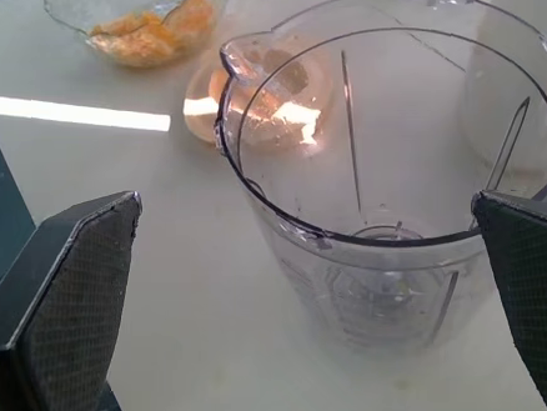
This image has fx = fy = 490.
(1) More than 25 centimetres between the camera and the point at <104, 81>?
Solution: Yes
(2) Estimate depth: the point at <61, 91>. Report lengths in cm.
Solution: About 49.8 centimetres
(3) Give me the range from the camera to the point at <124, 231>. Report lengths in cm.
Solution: About 9.0 centimetres
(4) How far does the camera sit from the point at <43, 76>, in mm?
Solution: About 517 millimetres
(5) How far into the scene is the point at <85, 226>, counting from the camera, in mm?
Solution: About 74 millimetres
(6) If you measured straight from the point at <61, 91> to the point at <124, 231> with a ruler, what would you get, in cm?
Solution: About 46.7 centimetres
